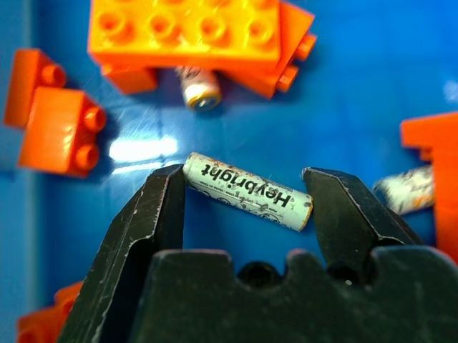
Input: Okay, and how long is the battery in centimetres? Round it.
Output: 5 cm
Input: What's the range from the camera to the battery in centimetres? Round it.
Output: 10 cm
